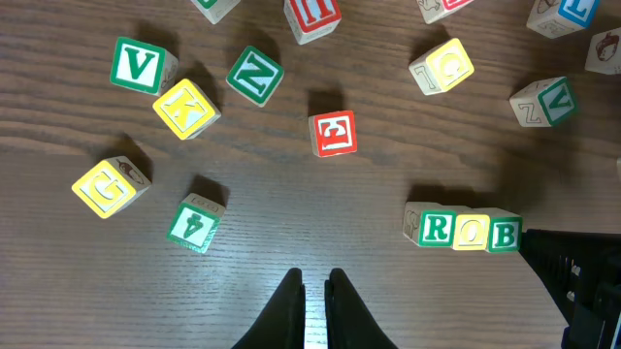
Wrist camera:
In the displayed image, does the green block at (197, 225) lie down or up relative to the red block at (333, 133)?
(1) up
(2) down
(2)
Is the red block at (333, 133) found to the left or right of the green block at (197, 225) in this wrist-cam image?
(1) right
(2) left
(1)
Does the red block at (333, 133) span less than 50mm in width?
(1) No
(2) Yes
(2)
